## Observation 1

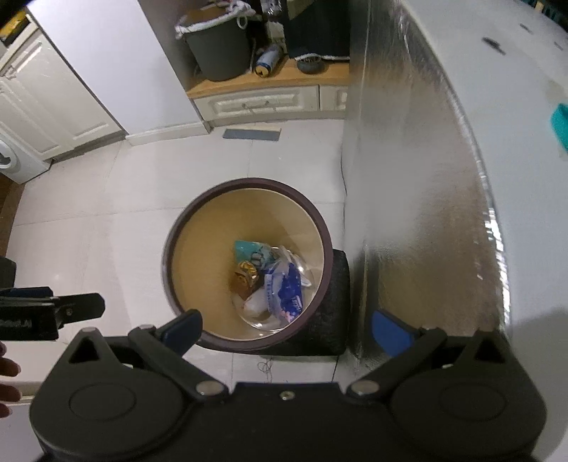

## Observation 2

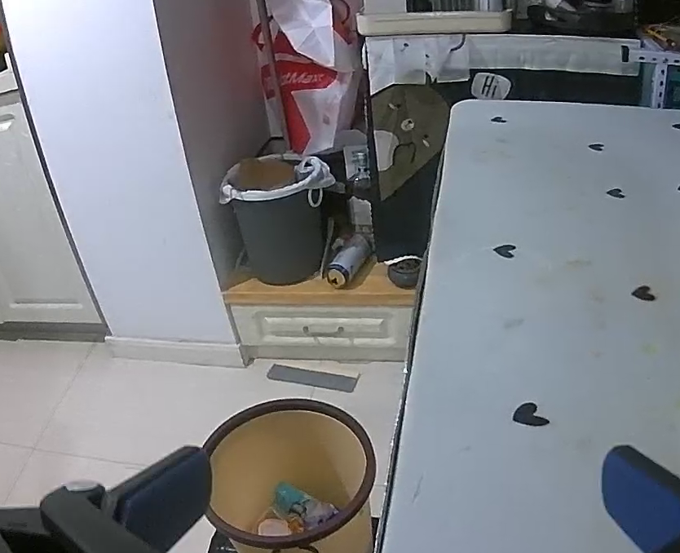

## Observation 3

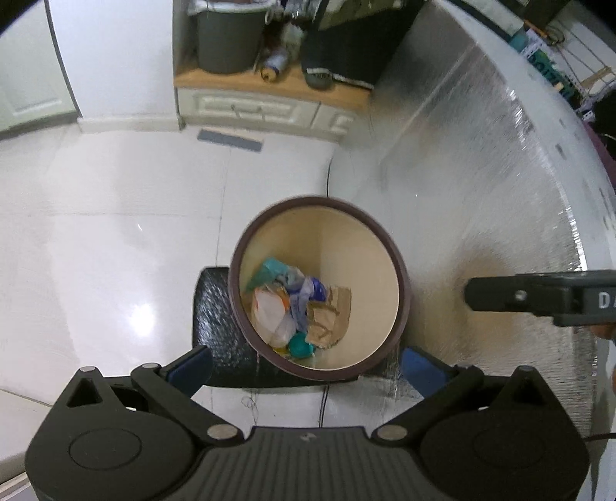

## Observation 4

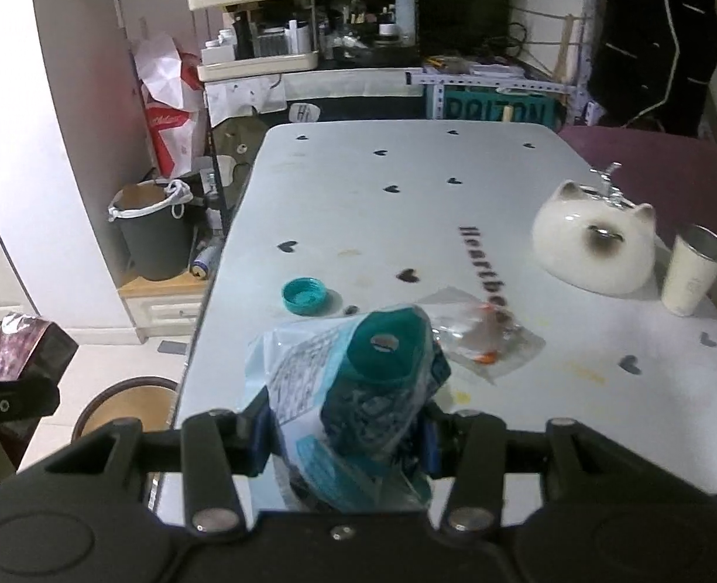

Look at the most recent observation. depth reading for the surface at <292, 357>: 11.5 centimetres
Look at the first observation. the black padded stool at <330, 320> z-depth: 55.7 centimetres
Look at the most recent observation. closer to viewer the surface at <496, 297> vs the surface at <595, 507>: The surface at <595, 507>
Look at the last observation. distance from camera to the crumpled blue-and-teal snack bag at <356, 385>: 10.3 centimetres
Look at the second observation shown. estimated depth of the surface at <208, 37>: 135.5 centimetres
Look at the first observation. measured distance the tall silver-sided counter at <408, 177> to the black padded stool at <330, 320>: 40.3 centimetres
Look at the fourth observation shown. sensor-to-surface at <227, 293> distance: 50.1 centimetres
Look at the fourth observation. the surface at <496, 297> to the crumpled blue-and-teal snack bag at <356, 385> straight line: 41.8 centimetres
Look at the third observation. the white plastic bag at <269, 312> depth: 50.6 centimetres
